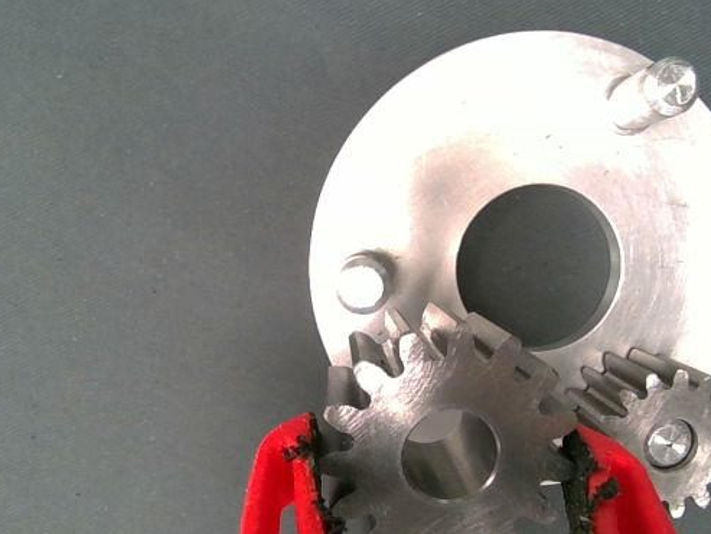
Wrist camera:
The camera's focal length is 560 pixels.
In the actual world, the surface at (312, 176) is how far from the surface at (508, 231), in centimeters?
6.0
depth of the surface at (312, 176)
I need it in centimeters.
16.7
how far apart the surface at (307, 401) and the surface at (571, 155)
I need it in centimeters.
10.7
